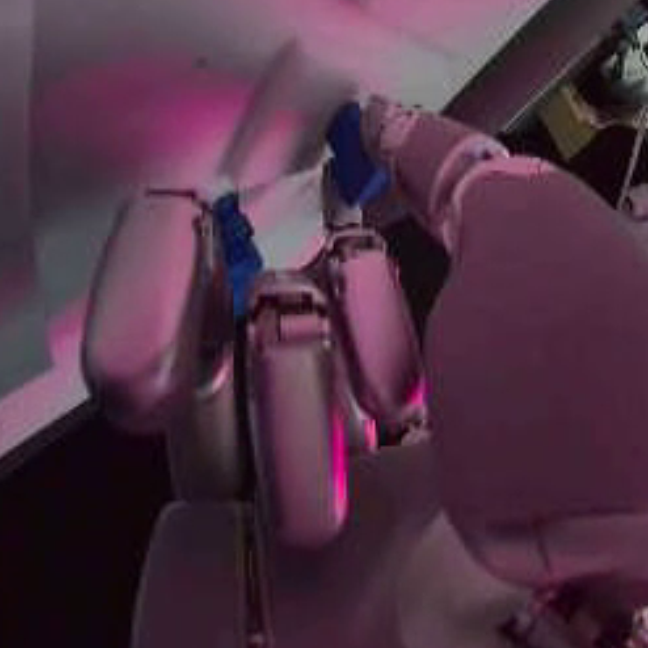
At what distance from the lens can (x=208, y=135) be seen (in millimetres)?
101

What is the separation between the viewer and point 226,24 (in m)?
0.071

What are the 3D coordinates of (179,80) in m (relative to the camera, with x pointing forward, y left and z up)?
(0.077, 0.038, 0.045)

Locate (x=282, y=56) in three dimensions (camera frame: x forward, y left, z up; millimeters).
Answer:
(88, 15, 58)

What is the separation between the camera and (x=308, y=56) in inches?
3.65

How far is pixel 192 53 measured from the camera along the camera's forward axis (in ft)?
0.239

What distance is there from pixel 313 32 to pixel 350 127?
0.121ft

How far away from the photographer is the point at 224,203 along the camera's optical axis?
14.1cm

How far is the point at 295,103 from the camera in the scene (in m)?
0.109

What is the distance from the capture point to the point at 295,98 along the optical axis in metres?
0.107

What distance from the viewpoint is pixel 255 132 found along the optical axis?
0.106m

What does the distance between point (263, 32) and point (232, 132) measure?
33 millimetres

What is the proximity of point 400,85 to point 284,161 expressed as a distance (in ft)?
0.187

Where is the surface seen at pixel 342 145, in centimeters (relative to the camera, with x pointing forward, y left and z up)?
(12.3, -0.5, 5.2)

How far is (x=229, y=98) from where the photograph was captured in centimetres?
9.3

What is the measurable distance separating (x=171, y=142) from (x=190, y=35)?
31mm

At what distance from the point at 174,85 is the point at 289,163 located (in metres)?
0.066
